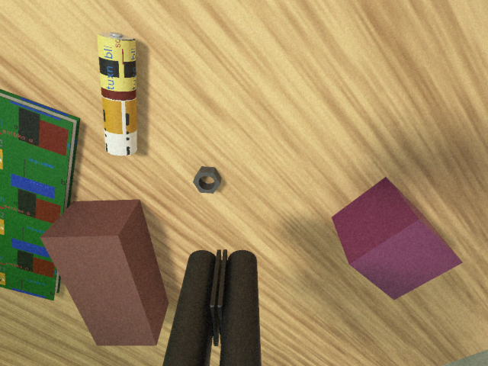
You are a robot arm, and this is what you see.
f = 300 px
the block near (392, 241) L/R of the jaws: right
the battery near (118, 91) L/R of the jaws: left
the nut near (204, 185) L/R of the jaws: left
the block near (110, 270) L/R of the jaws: left
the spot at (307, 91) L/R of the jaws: right
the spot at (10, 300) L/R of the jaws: left
